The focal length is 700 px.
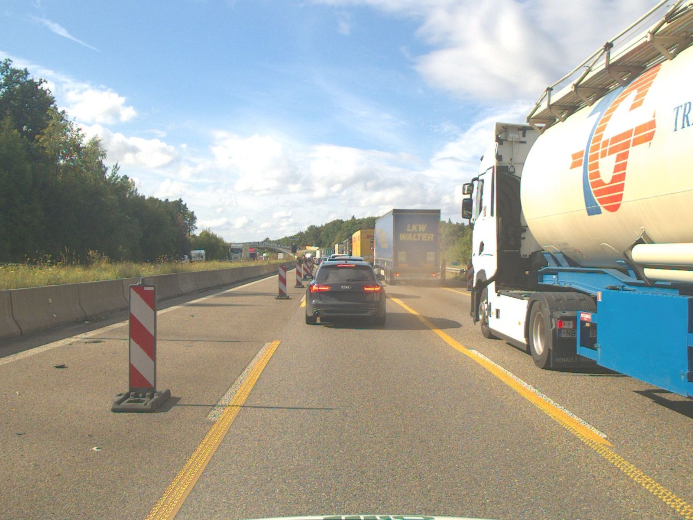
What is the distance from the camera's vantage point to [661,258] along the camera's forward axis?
671 centimetres

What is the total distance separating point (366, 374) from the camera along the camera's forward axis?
9130mm

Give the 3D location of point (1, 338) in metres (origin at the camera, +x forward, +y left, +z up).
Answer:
(12.29, 6.09, -1.32)

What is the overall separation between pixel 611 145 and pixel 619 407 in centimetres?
268

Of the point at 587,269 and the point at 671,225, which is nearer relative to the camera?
the point at 671,225

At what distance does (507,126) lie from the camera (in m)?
13.0

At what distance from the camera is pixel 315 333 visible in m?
14.2

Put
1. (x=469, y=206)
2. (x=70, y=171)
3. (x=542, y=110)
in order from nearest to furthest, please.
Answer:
(x=542, y=110) < (x=469, y=206) < (x=70, y=171)

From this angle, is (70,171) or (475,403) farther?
(70,171)

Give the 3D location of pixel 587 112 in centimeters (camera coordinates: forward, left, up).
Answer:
(912, -314, 183)

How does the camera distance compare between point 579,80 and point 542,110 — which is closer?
point 579,80

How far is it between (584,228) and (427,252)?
2875 centimetres

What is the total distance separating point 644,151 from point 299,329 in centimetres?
938

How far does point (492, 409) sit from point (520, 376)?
2128 millimetres

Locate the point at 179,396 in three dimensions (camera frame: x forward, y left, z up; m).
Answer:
(7.71, 1.84, -1.43)

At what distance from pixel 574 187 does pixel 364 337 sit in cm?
585

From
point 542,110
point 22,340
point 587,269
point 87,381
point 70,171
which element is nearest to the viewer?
point 87,381

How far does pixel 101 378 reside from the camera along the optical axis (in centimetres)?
873

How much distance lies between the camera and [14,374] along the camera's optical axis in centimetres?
899

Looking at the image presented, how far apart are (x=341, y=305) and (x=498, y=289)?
371 centimetres

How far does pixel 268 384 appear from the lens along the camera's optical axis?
27.9ft

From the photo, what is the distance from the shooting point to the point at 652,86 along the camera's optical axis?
273 inches

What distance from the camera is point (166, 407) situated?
7.14m
